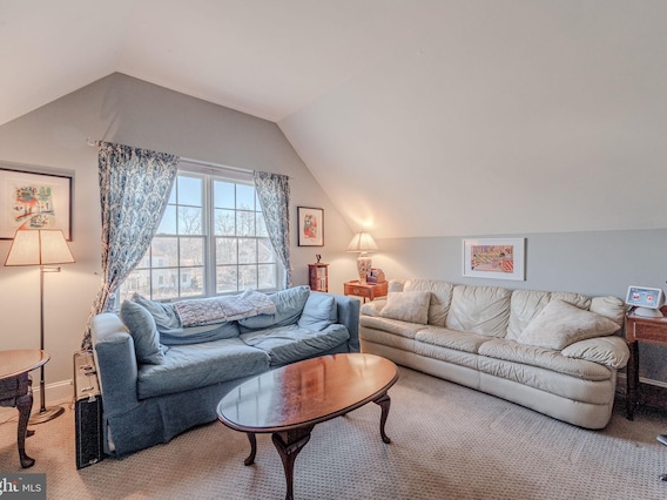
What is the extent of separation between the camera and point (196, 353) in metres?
2.53

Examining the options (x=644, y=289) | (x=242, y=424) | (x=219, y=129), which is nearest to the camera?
(x=242, y=424)

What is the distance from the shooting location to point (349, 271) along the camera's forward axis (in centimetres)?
501

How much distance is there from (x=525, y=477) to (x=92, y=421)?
255cm

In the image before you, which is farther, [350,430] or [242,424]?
[350,430]

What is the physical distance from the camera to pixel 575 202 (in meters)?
2.89

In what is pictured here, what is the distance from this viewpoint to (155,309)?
2877 millimetres

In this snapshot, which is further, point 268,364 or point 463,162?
point 463,162

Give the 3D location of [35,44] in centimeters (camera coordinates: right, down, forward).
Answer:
(-174, -121, 195)

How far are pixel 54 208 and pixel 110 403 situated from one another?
1.75m

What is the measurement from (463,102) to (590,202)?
1.44 m

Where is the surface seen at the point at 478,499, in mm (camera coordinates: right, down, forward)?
(739, 1270, 1645)

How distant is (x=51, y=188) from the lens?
9.03 feet

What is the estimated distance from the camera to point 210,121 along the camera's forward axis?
3605 mm

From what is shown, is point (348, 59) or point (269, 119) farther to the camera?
point (269, 119)

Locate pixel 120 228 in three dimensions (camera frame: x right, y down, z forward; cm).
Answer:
(-192, -20, 299)

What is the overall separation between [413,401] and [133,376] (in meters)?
2.09

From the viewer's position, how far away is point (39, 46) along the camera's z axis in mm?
1990

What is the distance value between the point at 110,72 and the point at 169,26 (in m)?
1.03

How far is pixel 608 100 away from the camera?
2.15m

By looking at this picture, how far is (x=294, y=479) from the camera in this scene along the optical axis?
71.7 inches

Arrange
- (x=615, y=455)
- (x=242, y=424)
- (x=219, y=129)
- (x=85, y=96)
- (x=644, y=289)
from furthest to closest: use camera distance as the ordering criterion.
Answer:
1. (x=219, y=129)
2. (x=85, y=96)
3. (x=644, y=289)
4. (x=615, y=455)
5. (x=242, y=424)

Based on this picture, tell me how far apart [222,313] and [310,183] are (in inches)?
86.5
